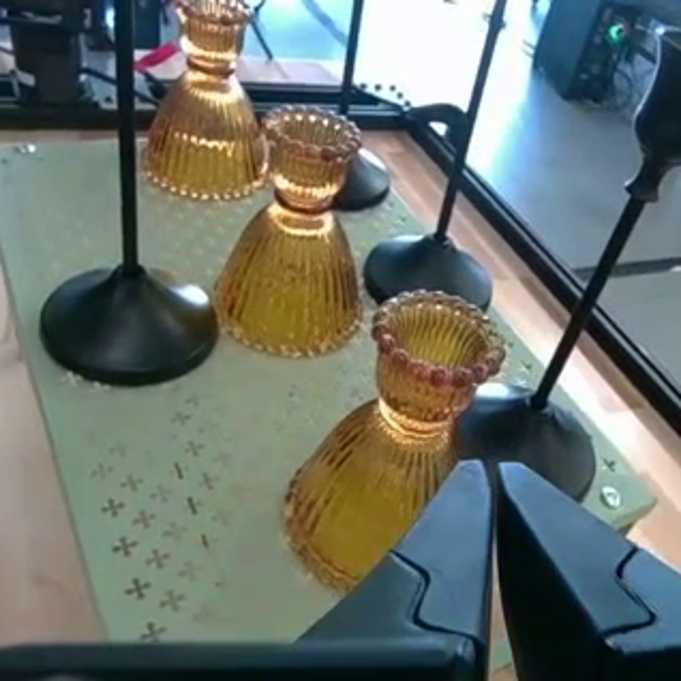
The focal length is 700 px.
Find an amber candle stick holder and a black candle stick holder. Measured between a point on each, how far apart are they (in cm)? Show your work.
Amber candle stick holder: pixel (380, 467), depth ≈ 22.2 cm
Black candle stick holder: pixel (517, 427), depth ≈ 27.3 cm
Gap across the image ≈ 5.0 cm
Depth gap = 27.3 − 22.2 = 5.1 cm
Total distance = √(gap across the image² + depth gap²) = √(5.0² + 5.1²) = 7.1 cm
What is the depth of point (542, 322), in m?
0.609
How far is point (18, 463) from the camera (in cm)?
38.5
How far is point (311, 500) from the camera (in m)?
0.237
